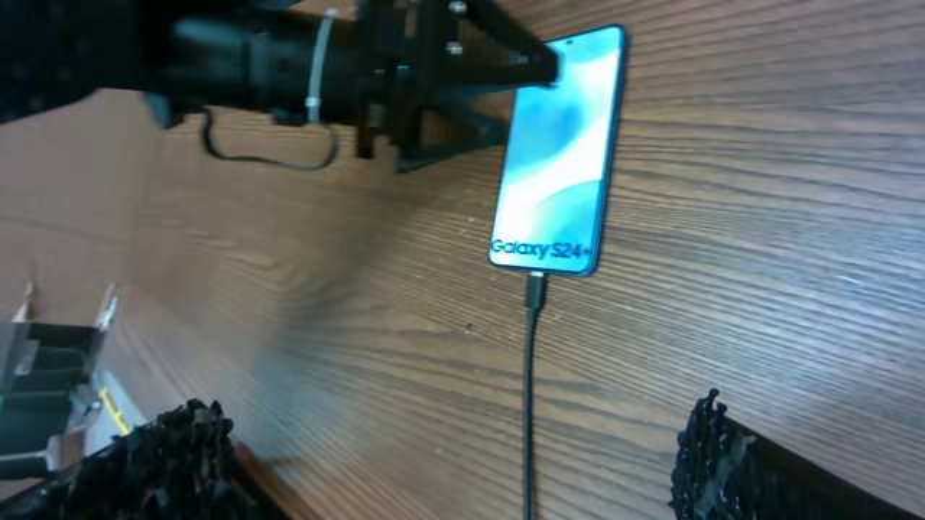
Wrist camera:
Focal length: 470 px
Q: how long is the phone located at 547,230 actually, not in the image
(Unit: cm) Reply in plain English.
A: At full length, the phone located at 547,230 measures close to 15.6 centimetres.
Q: For this image, determine the depth of the phone located at 547,230. (Unit: cm) Reply in plain English.
A: The depth of the phone located at 547,230 is 29.4 centimetres.
